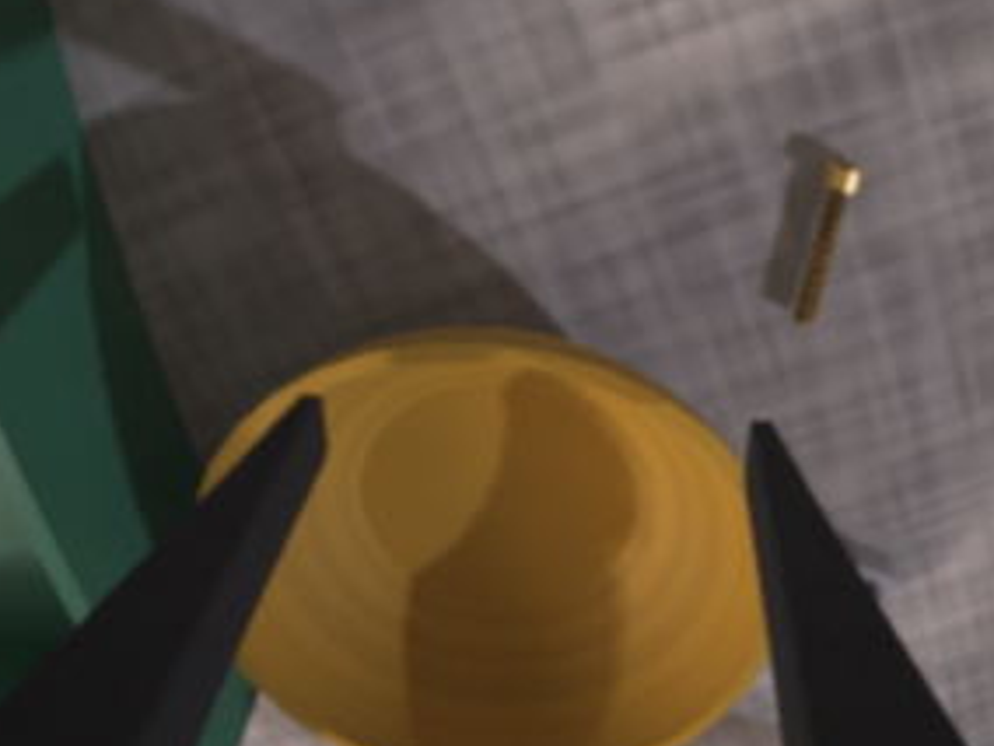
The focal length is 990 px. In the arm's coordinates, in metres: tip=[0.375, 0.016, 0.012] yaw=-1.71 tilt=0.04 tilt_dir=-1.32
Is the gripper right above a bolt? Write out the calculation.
Bolt: pixel (827, 232)
Going straight down, the gripper lands at: (541, 353)
Error right in the picture: about 0.048 m
Error up in the picture: about 0.018 m
Picture right, in the arm's axes = (cos(yaw), sin(yaw)) = (cos(-1.71), sin(-1.71)) = (-0.139, -0.990)
Picture up, in the arm's axes = (-sin(yaw), cos(yaw)) = (0.990, -0.139)
Move = error right * picture right + error up * picture up = 0.048 * (-0.139, -0.990) + 0.018 * (0.990, -0.139) = (0.011, -0.050) m
New position = tip + move = (0.375, 0.016) + (0.011, -0.050) = (0.386, -0.034) m
Distance to move = sqrt(0.011^2 + (-0.050)^2) = 0.051 m
Lined up (within 0.02 m)? 0.051 >= 0.02, so no
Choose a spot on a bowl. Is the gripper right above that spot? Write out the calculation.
Bowl: pixel (505, 565)
Going straight down, the gripper lands at: (541, 353)
Error right in the picture: about -0.007 m
Error up in the picture: about -0.057 m
Picture right, in the arm's axes = (cos(yaw), sin(yaw)) = (cos(-1.71), sin(-1.71)) = (-0.139, -0.990)
Picture up, in the arm's axes = (-sin(yaw), cos(yaw)) = (0.990, -0.139)
Move = error right * picture right + error up * picture up = -0.007 * (-0.139, -0.990) + (-0.057) * (0.990, -0.139) = (-0.055, 0.015) m
New position = tip + move = (0.375, 0.016) + (-0.055, 0.015) = (0.320, 0.031) m
Distance to move = sqrt((-0.055)^2 + 0.015^2) = 0.057 m
Lined up (within 0.02 m)? 0.057 >= 0.02, so no
